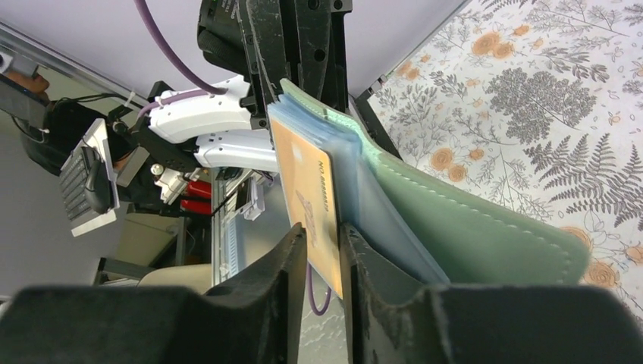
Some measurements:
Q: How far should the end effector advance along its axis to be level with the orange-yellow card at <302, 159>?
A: 0.020 metres.
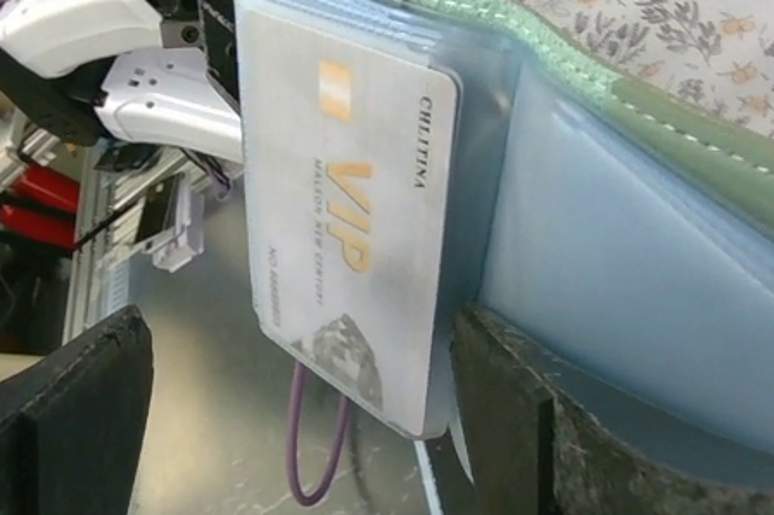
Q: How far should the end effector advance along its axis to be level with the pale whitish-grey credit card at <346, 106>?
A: 0.021 metres.
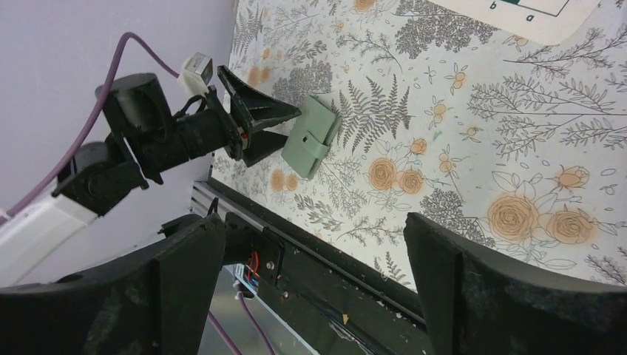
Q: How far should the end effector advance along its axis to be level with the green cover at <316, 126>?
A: 0.276 metres.
